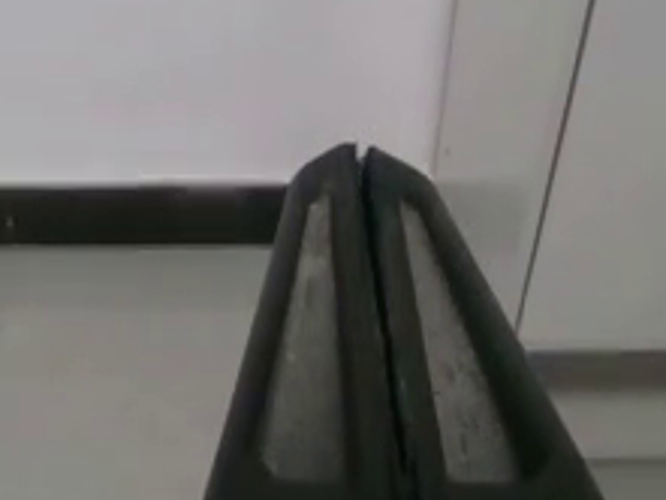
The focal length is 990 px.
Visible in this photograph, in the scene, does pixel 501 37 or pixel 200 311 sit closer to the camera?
pixel 501 37

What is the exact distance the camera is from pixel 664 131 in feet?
2.085

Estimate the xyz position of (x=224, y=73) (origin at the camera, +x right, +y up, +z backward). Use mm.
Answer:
(-104, 165, -906)

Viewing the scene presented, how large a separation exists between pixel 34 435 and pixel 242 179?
1.045 ft

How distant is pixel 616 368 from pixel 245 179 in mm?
399

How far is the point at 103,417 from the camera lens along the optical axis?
865 millimetres

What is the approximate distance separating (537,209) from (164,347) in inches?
16.04

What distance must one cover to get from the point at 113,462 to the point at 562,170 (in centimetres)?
45.3

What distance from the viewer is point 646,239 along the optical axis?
696 millimetres

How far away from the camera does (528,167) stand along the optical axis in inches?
26.19

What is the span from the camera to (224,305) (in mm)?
963

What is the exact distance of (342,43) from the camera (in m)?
0.898

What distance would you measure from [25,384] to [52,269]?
0.455ft

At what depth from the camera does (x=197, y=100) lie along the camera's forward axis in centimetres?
92.0

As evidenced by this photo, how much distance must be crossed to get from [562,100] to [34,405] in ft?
1.761

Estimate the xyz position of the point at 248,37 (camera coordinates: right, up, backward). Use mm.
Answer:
(-80, 194, -884)

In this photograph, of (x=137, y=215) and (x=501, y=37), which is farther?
(x=137, y=215)

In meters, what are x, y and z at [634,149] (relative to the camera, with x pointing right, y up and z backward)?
(0.192, 0.066, -0.642)

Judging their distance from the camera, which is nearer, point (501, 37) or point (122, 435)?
point (501, 37)

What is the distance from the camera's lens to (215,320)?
3.110 feet

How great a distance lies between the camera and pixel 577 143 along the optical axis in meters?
0.632
